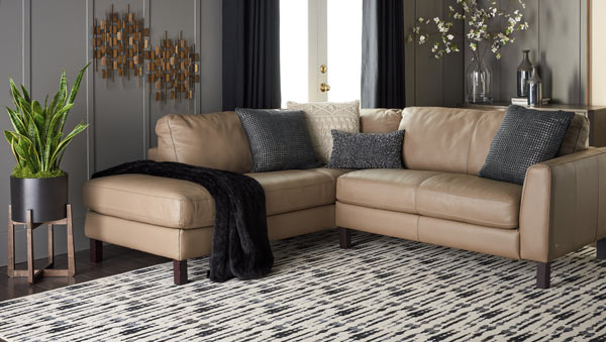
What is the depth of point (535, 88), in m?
6.35
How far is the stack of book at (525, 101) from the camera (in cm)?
648.4
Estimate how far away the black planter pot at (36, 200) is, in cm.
388.1
